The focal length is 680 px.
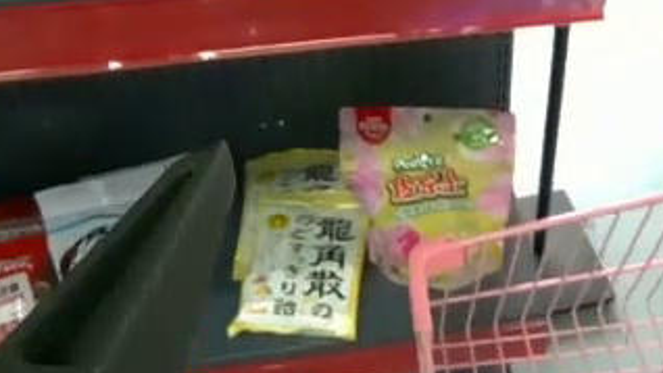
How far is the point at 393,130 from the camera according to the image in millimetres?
678

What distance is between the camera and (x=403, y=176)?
0.688 m

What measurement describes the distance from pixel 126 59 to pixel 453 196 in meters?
0.362

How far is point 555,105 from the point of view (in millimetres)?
1096

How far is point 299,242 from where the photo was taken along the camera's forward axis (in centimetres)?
79.4

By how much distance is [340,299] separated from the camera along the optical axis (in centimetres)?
73.8

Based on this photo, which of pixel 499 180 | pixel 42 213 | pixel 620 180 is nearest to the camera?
pixel 499 180

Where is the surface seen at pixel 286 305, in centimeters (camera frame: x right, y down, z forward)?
(-4.2, 12.5, 73.9)

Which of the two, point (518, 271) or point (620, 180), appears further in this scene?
point (620, 180)

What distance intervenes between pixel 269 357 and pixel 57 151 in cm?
40.1

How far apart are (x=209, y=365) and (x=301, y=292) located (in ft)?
0.379

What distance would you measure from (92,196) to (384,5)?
517mm

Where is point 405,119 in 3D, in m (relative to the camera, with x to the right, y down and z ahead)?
(0.076, -0.065, 0.676)

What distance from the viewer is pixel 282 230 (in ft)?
2.653

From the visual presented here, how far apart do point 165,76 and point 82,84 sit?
95 mm

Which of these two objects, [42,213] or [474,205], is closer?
[474,205]

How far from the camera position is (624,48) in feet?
6.228

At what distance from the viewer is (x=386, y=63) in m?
0.850

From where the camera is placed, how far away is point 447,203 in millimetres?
693

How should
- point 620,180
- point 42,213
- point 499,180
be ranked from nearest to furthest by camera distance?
point 499,180
point 42,213
point 620,180

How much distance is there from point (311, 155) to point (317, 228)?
0.127 metres

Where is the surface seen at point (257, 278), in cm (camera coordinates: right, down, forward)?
(-7.4, 9.9, 76.5)
